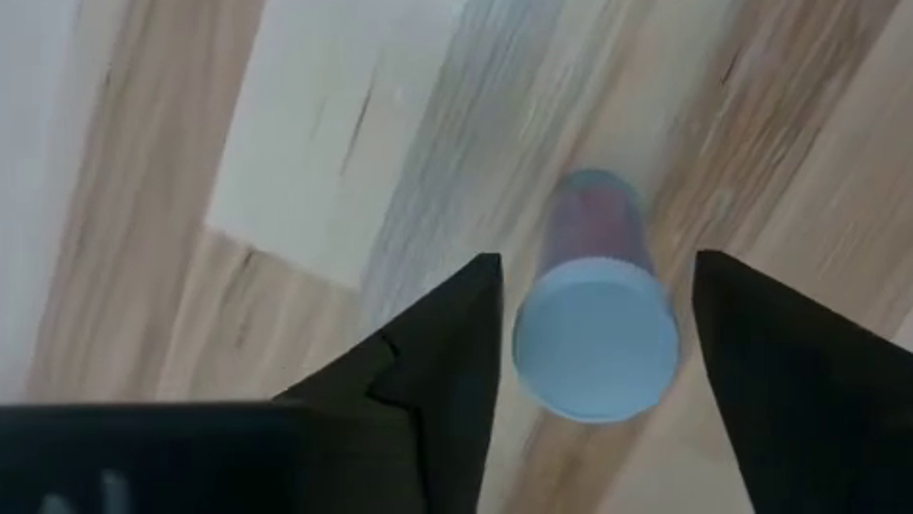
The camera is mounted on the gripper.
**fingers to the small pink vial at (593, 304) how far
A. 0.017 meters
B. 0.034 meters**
A.

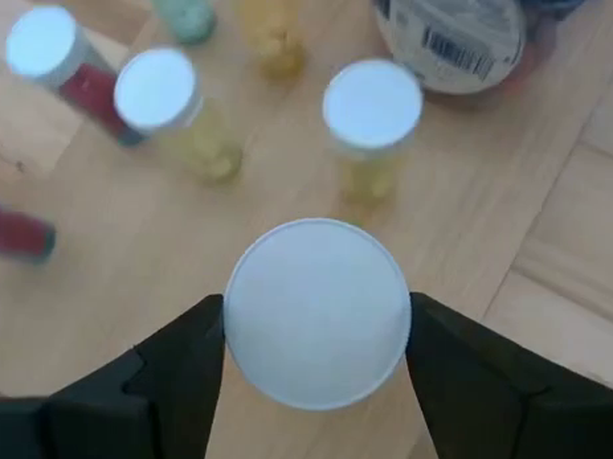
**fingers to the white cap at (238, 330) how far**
0.020 meters

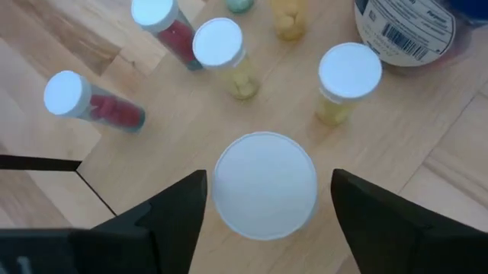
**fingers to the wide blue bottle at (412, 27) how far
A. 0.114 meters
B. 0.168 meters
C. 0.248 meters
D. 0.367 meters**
A.

